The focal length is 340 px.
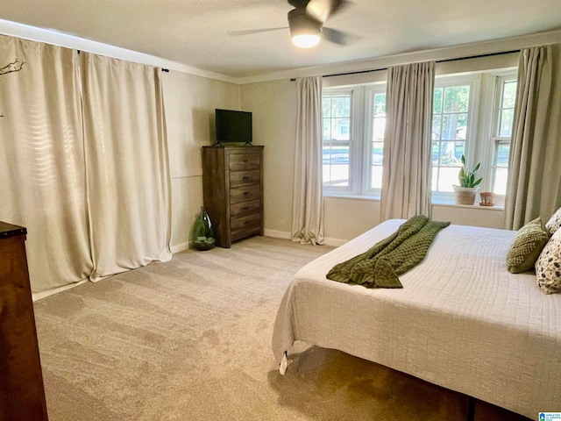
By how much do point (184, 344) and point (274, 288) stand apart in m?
1.08

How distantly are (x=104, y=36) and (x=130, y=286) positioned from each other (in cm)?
230

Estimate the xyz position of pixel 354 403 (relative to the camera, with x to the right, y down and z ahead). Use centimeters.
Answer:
(38, 99, 175)

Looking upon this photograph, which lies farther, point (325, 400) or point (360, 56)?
point (360, 56)

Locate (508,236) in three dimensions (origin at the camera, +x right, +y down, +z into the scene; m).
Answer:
(1.75, 0.20, 2.62)

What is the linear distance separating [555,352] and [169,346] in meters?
2.05

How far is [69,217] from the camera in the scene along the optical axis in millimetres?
3188

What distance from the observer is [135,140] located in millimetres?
3668

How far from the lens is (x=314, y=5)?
2.29 m

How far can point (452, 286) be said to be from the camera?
1.68m

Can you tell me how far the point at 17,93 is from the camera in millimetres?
2785

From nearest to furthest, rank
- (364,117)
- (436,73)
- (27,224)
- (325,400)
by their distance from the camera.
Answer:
(325,400) → (27,224) → (436,73) → (364,117)

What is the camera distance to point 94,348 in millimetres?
2258

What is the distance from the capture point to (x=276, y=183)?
4.98m

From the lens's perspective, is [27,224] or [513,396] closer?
[513,396]

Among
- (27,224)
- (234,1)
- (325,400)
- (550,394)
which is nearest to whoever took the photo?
(550,394)

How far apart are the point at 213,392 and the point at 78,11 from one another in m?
2.77

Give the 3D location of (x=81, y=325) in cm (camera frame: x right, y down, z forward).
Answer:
(-148, 86, 254)

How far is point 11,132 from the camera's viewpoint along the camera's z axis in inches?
109

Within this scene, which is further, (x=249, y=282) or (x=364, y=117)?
(x=364, y=117)

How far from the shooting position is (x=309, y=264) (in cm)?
202

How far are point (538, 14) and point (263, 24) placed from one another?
215cm

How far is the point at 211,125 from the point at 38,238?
8.23 feet
